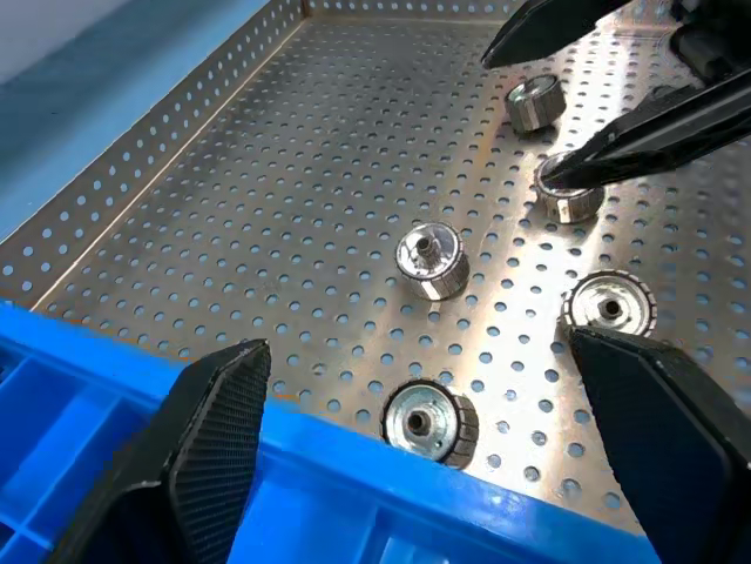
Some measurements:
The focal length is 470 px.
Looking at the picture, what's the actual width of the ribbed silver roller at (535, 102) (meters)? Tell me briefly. For the ribbed silver roller at (535, 102), the width is 0.043 meters.
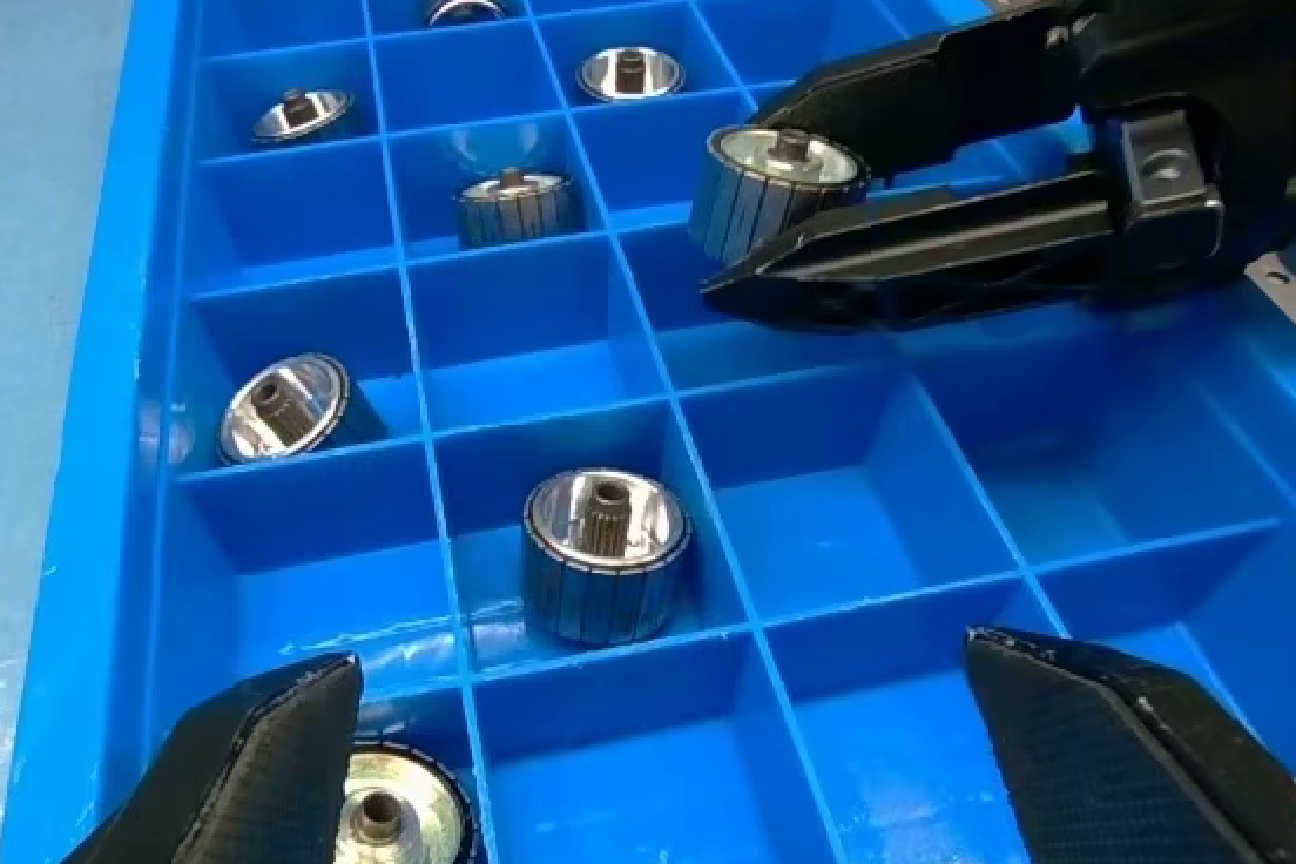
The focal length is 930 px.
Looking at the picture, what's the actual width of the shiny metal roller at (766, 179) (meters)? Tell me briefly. For the shiny metal roller at (766, 179), the width is 0.032 meters.
